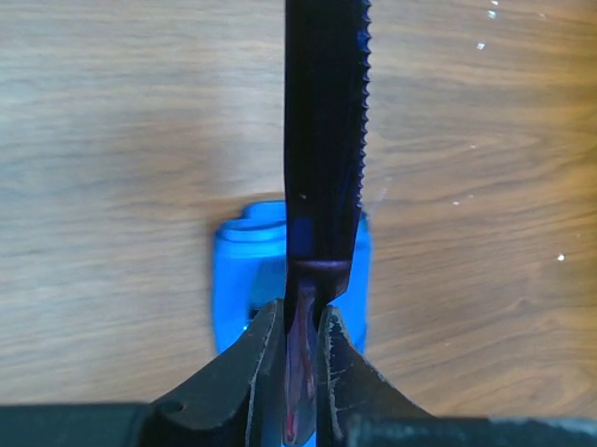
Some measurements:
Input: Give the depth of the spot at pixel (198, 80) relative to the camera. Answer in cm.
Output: 24.6
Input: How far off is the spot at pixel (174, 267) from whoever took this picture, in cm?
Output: 26.1
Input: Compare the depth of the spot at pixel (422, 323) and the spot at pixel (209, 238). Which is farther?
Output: spot at pixel (422, 323)
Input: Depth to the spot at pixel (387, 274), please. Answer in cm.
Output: 29.7
